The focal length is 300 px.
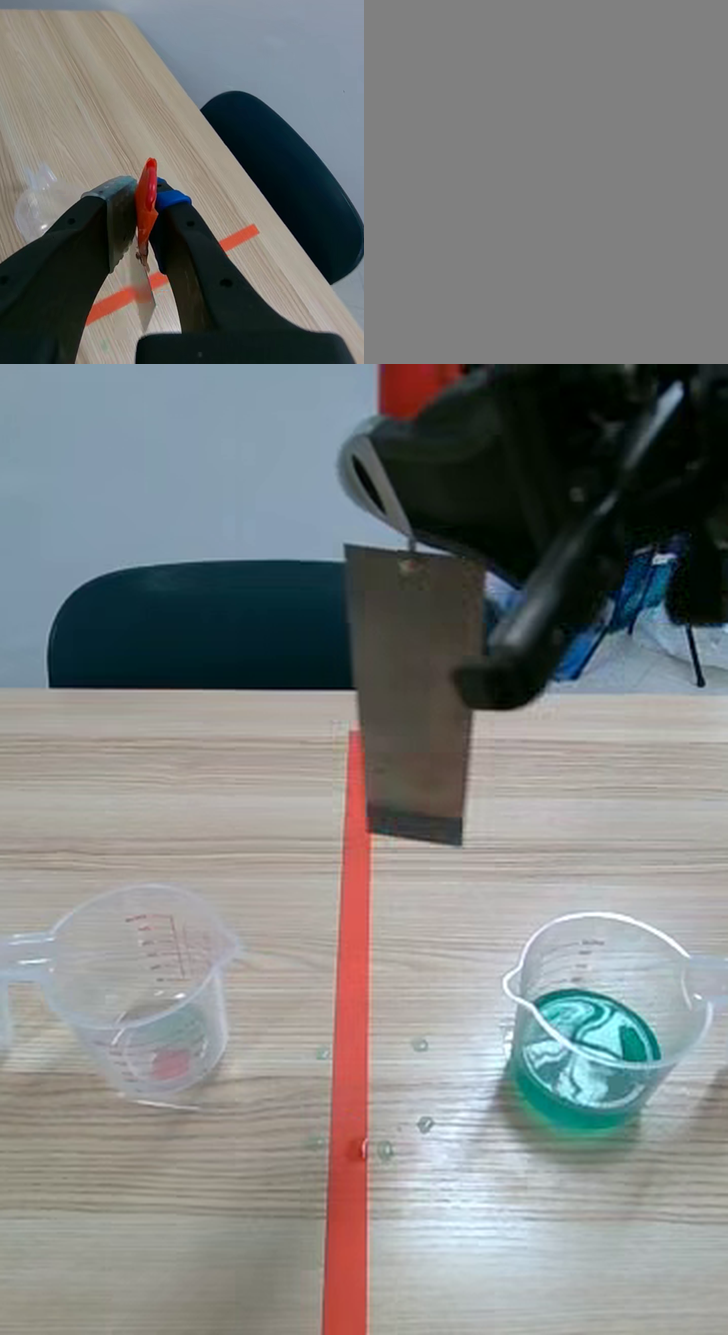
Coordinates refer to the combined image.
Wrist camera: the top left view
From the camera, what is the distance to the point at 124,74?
63.8 cm

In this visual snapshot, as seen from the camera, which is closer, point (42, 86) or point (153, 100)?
point (42, 86)

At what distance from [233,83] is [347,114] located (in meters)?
0.409

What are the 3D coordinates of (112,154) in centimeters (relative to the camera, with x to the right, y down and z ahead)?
(-12.1, -4.8, 51.4)

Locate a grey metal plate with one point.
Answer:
(144, 298)

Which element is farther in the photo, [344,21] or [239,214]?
[344,21]

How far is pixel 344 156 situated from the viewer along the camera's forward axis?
1.165 m

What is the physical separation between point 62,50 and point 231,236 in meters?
0.509

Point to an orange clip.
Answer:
[146, 199]

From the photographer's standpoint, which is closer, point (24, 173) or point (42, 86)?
point (24, 173)

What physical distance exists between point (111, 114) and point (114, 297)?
0.337 m

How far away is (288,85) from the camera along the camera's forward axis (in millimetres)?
921

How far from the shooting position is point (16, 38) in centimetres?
58.3

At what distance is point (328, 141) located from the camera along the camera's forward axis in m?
1.104

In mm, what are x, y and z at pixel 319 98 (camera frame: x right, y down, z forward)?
(436, -266, 954)

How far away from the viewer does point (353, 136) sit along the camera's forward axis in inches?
42.36

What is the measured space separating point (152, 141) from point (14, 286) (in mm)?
512

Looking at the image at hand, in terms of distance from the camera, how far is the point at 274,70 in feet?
2.888

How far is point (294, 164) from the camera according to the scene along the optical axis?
1.922ft
